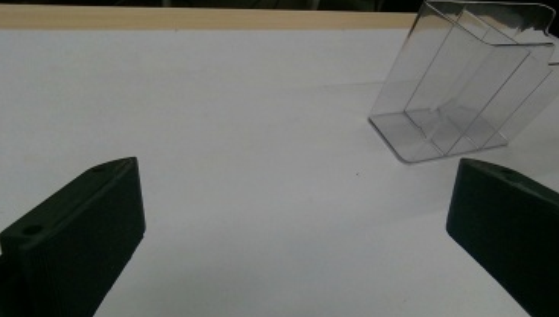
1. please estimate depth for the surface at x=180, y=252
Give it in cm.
Approx. 17.8 cm
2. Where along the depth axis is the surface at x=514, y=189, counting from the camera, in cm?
Approx. 7.6 cm
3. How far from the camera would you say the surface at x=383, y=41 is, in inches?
Approx. 16.2 in
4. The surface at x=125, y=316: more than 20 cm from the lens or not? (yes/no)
No
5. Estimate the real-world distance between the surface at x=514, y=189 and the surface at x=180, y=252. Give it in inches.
Approx. 6.1 in
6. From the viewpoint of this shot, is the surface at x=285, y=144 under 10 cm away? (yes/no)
No
